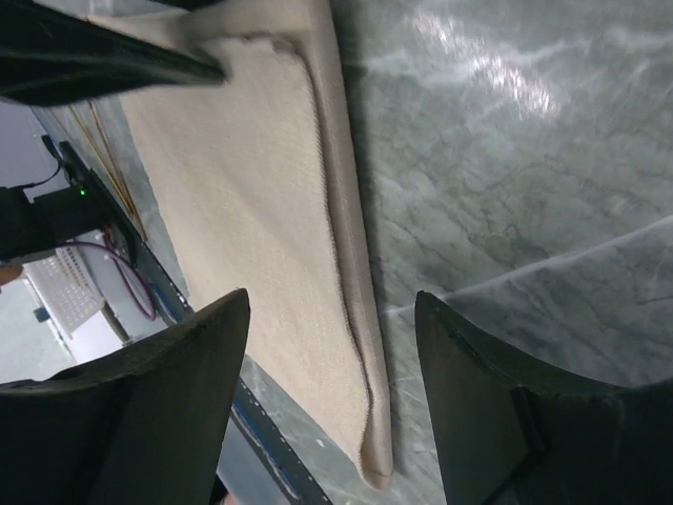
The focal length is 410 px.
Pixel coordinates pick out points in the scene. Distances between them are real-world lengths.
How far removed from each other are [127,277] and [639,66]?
661mm

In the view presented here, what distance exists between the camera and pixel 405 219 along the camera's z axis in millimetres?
153

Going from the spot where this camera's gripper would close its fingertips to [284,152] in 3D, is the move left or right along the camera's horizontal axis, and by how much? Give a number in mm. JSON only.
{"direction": "left", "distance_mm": 19}

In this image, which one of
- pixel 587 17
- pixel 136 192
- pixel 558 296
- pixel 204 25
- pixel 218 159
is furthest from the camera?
pixel 136 192

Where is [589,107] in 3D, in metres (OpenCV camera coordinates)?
(0.057, -0.033, 0.095)

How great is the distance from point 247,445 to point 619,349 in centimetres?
47.1

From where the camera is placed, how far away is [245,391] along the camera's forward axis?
0.41 meters

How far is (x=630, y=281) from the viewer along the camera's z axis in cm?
10.4

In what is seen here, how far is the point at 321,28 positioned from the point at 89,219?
503 mm

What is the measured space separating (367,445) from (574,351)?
141mm

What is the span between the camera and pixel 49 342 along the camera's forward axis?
245.5 cm

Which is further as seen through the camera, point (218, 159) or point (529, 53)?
point (218, 159)

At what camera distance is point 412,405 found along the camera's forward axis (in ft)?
0.66

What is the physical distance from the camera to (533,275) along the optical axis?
0.404 ft

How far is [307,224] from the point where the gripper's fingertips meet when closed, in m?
0.04

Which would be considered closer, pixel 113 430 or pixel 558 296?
pixel 113 430

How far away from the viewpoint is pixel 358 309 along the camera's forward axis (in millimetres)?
182

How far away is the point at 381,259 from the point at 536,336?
66 mm

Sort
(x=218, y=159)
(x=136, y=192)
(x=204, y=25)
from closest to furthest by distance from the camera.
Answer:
1. (x=204, y=25)
2. (x=218, y=159)
3. (x=136, y=192)

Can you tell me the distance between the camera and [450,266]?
146 millimetres

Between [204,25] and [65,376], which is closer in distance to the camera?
[65,376]

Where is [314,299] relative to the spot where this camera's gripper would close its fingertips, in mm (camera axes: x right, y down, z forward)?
(-9, 6, 56)

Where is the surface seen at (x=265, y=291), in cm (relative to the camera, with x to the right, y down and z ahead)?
(-4.7, 2.5, 24.8)

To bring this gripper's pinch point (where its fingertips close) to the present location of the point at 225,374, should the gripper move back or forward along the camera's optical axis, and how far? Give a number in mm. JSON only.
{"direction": "back", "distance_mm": 28}

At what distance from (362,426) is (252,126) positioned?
0.16 m

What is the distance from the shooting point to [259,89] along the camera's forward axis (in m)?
0.16

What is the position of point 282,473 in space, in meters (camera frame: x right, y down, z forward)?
(-0.064, 0.232, 0.425)
